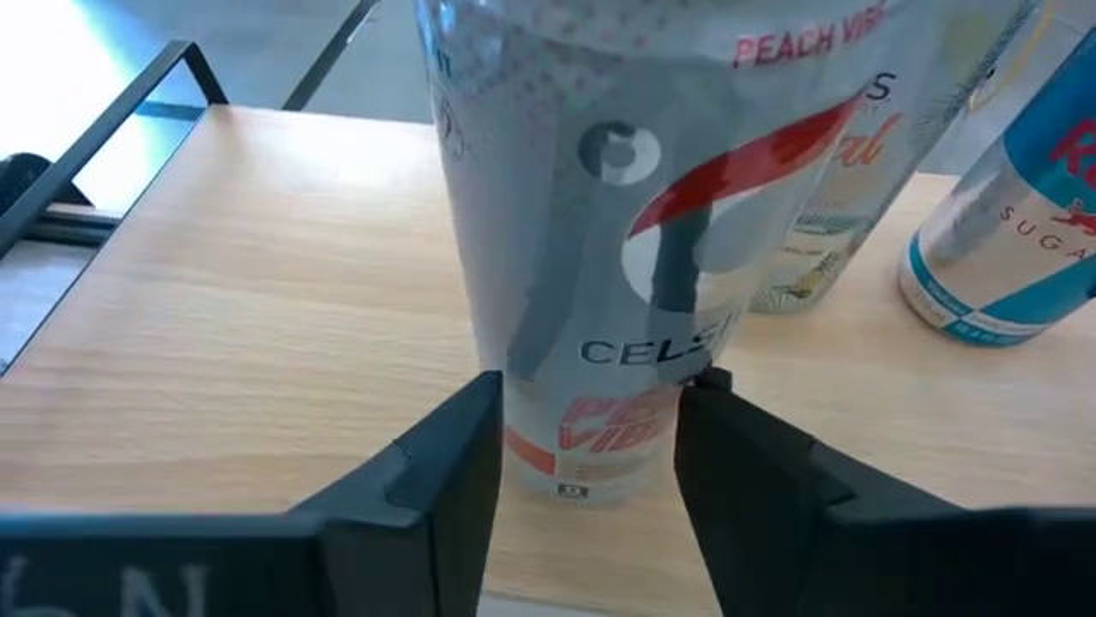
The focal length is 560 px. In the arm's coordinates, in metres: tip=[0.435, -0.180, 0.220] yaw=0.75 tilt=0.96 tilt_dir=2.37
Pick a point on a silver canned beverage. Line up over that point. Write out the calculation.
Silver canned beverage: at (641, 117)
Where the gripper would land: (602, 402)
Offset right in the image ≈ 0.002 m
Offset up in the image ≈ 0.001 m
Image right, in the arm's axes = (cos(yaw), sin(yaw)) = (cos(0.75), sin(0.75)) = (0.732, 0.682)
Image up, in the arm's axes = (-sin(yaw), cos(yaw)) = (-0.682, 0.732)
Move = offset right × image right + offset up × image up = 0.002 × (0.732, 0.682) + 0.001 × (-0.682, 0.732) = (0.001, 0.002) m
New position = tip + move = (0.435, -0.180) + (0.001, 0.002) = (0.436, -0.178) m
Distance to move = √(0.001² + 0.002²) = 0.002 m
Lined up before the move (within 0.02 m)? 0.002 < 0.02, so yes
